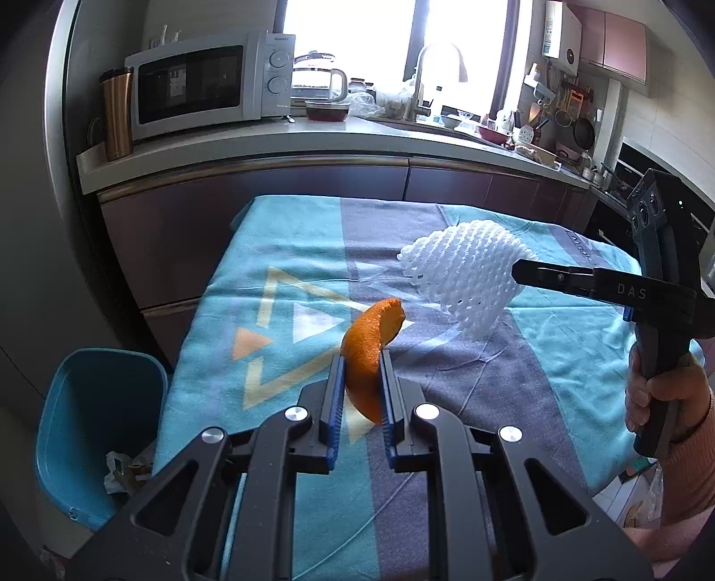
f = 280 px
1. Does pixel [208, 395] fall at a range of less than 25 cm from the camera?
Yes.
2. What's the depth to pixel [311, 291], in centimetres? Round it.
24 cm.
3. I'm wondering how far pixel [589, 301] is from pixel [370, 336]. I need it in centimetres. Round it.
38 cm.
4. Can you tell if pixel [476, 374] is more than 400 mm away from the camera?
No.
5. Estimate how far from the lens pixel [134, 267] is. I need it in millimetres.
459 mm.
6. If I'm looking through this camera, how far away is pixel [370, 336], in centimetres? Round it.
13 cm.
